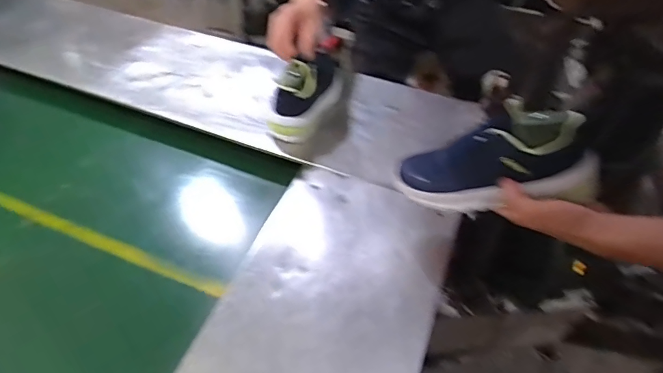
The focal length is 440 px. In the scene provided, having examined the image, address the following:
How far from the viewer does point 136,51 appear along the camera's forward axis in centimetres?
94.1

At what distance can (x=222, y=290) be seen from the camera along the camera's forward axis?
0.60 metres

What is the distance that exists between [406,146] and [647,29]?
373 mm

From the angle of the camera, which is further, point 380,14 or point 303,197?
point 380,14

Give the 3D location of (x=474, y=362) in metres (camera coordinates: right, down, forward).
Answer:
(0.379, 0.465, 1.148)

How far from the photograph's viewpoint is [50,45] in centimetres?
102.2

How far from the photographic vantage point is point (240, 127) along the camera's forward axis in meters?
0.79

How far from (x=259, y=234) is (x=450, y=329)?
611mm

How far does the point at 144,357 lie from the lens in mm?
737

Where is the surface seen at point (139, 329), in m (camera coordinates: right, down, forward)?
(-0.336, 0.250, 0.753)

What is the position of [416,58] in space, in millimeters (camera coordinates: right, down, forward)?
(235, -356, 1227)

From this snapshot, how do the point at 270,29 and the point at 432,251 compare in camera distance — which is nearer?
the point at 432,251

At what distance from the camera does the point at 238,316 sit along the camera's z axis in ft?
1.83

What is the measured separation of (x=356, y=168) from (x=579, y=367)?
34.98 inches

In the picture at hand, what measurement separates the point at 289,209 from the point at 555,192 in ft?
1.22

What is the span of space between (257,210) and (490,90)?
557 millimetres

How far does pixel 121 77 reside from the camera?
0.89m

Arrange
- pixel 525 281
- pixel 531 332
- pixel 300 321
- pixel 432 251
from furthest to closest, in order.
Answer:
pixel 531 332
pixel 525 281
pixel 432 251
pixel 300 321

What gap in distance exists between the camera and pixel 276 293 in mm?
586

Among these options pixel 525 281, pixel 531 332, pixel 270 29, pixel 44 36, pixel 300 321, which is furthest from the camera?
pixel 531 332

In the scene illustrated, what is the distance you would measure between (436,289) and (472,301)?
0.47 meters

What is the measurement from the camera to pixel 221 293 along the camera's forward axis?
0.60 m

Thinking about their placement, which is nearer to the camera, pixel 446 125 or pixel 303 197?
pixel 303 197
